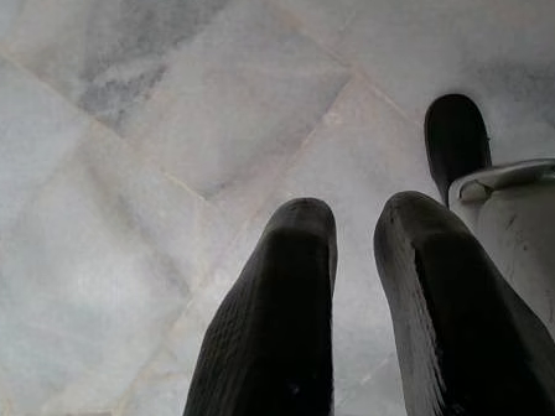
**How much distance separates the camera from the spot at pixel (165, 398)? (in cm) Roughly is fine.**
78 cm

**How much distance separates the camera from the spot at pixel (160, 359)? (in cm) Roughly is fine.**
77 cm

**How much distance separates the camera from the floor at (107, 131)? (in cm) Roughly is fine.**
71 cm

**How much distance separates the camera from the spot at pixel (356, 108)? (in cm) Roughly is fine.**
63 cm

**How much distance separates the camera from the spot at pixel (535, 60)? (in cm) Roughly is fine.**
57 cm

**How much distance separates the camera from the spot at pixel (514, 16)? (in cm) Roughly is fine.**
56 cm

